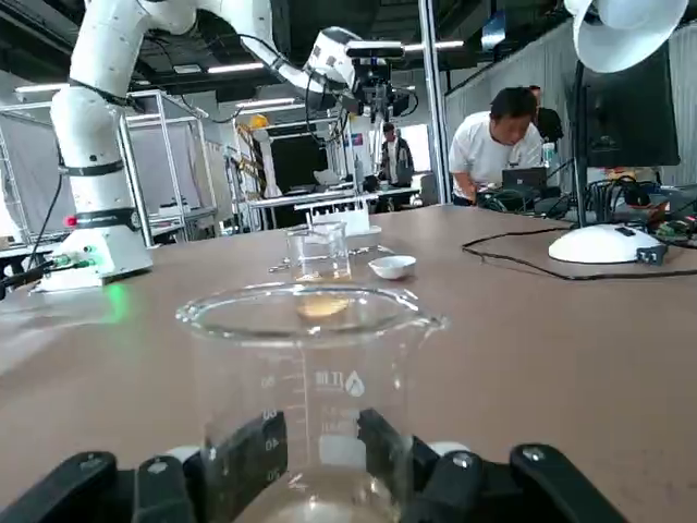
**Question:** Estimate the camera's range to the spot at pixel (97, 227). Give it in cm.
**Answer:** around 90cm

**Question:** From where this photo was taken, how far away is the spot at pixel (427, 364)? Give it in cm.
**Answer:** around 33cm

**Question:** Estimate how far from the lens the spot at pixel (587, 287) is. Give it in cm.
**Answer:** around 46cm

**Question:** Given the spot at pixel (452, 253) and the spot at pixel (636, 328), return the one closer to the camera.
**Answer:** the spot at pixel (636, 328)

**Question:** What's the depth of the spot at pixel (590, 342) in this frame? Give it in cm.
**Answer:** around 33cm

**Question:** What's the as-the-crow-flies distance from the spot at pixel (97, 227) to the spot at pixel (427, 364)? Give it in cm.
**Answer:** around 85cm

